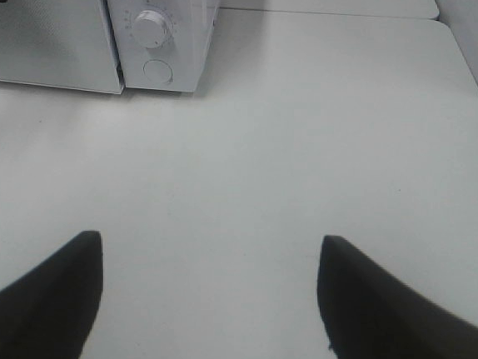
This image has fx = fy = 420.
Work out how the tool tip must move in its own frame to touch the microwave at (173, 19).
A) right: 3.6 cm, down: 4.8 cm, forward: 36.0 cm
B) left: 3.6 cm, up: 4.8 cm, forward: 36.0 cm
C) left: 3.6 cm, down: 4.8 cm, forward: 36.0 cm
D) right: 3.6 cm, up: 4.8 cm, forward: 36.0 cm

B)

